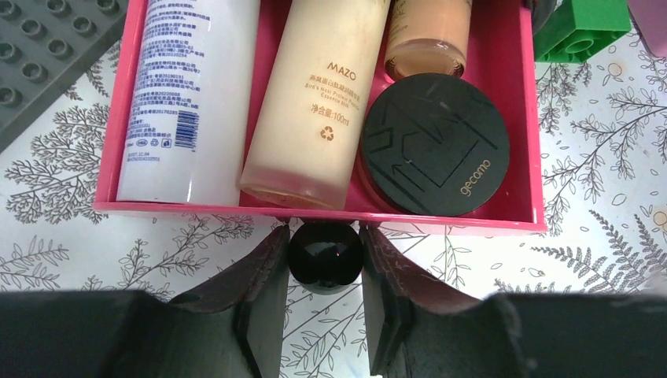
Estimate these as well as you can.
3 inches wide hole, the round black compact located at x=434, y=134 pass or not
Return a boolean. true
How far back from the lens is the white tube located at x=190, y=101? 5.1 inches
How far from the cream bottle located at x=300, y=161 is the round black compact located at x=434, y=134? 2.2 inches
